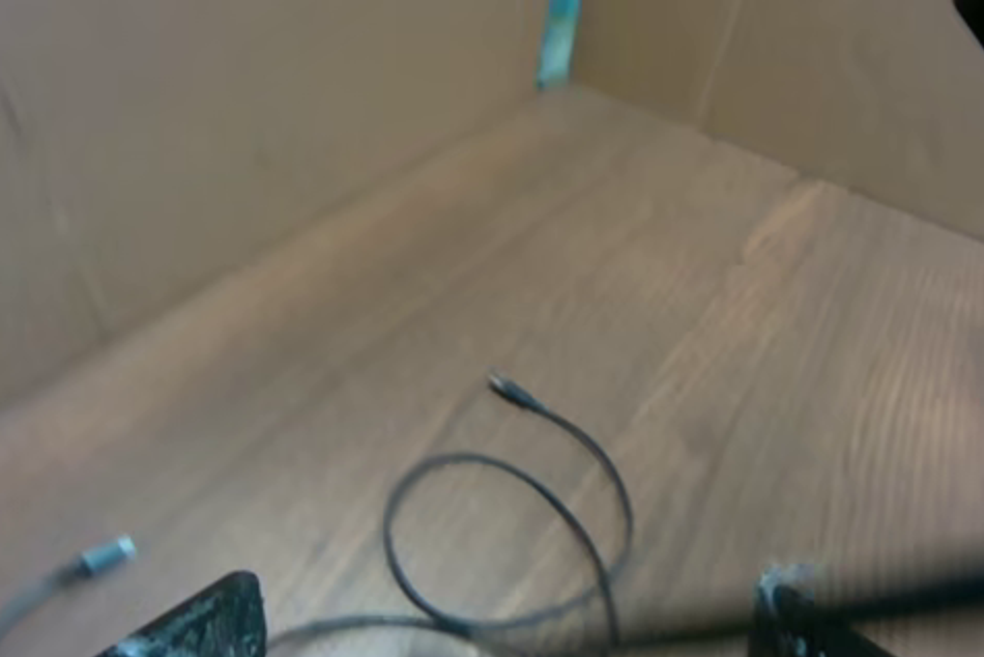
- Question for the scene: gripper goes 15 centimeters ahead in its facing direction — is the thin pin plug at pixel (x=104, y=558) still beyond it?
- Yep
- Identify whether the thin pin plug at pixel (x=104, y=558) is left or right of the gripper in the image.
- Left
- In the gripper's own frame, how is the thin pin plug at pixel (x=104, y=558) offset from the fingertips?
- Left: 25.6 centimeters / down: 21.2 centimeters / forward: 24.9 centimeters
